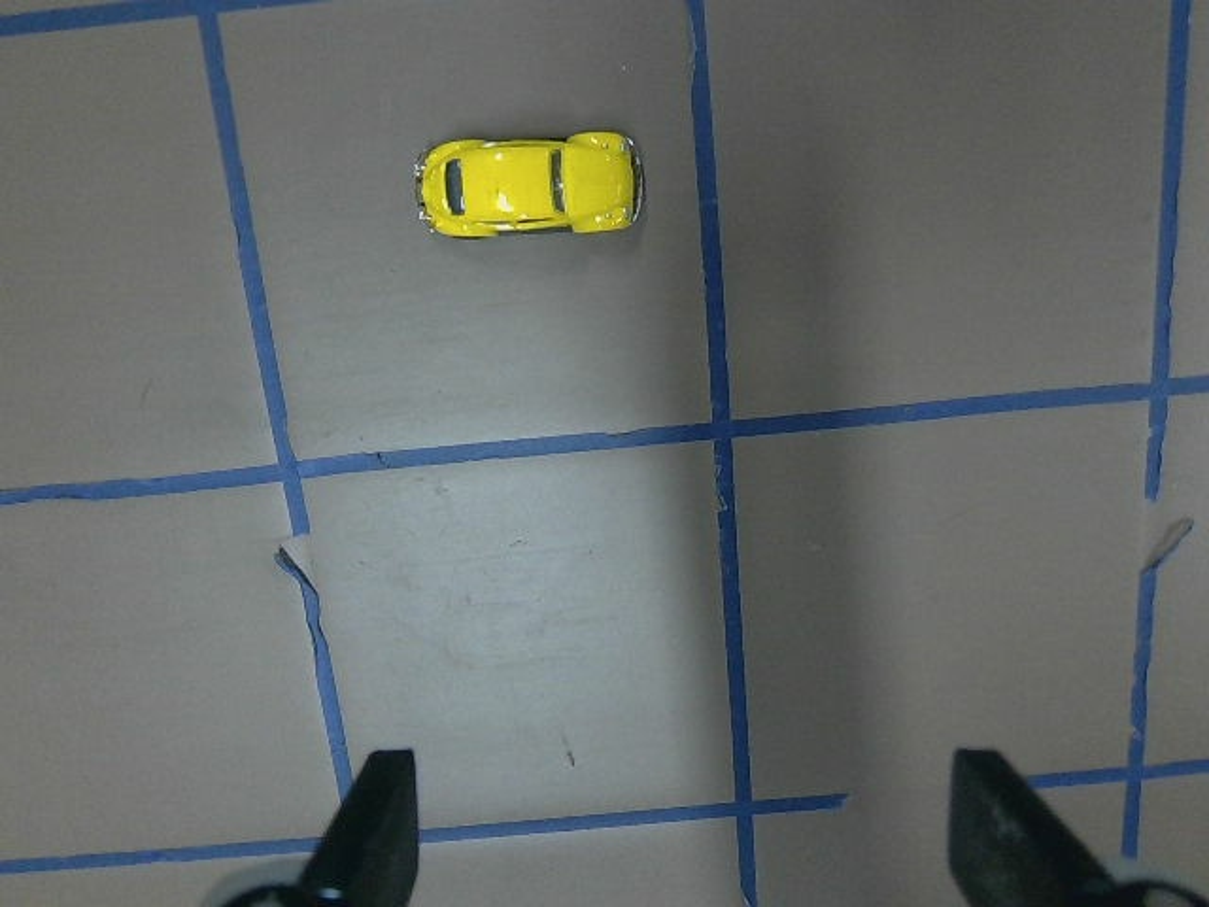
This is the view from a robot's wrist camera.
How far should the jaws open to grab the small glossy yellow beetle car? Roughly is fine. 4 centimetres
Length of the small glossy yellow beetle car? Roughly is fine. 11 centimetres
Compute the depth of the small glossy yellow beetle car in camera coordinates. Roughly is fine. 42 centimetres
